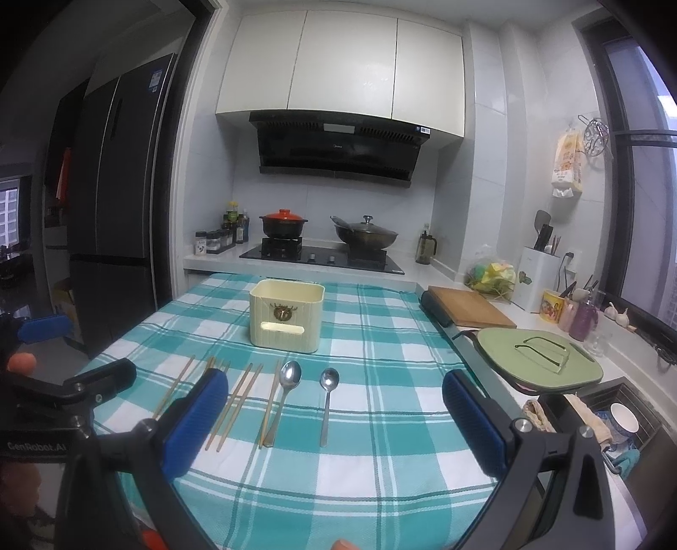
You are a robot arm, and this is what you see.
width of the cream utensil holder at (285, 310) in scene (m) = 0.154
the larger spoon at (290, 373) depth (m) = 0.466
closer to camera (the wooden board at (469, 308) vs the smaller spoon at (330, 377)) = smaller spoon
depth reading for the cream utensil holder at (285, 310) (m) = 0.533
